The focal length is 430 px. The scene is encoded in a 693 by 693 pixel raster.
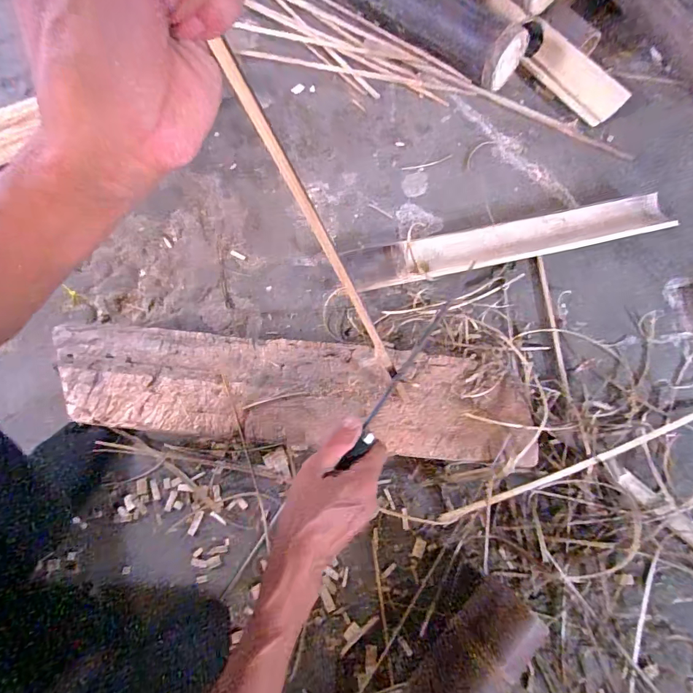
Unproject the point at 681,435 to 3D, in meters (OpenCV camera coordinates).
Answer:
(0.400, 0.106, 0.516)

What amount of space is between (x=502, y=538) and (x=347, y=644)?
0.652 ft

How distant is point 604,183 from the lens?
2.092ft

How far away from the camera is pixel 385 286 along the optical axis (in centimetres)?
57.4

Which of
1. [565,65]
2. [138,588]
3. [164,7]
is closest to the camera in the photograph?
[164,7]

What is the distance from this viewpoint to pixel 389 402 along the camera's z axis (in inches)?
19.04

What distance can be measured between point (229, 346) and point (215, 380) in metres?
0.043

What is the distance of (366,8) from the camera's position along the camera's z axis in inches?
28.25

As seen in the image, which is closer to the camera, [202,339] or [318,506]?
[318,506]

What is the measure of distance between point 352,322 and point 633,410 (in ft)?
1.184

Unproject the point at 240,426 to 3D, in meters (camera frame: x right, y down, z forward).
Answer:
(-0.117, 0.089, 0.475)

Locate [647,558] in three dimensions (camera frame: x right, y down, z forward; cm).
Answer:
(32.4, 22.8, 46.5)

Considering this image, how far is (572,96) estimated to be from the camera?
25.97 inches

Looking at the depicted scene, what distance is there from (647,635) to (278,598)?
41.0 cm

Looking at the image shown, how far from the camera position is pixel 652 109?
0.683 meters

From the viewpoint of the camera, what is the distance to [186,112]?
175mm

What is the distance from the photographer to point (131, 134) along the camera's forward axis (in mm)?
168

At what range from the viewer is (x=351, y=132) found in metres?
0.674

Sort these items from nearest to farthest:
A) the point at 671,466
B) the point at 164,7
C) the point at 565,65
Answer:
the point at 164,7, the point at 671,466, the point at 565,65

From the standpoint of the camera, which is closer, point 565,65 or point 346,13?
point 565,65

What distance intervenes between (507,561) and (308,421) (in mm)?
264

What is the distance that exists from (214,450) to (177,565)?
126mm

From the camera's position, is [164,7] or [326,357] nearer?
[164,7]
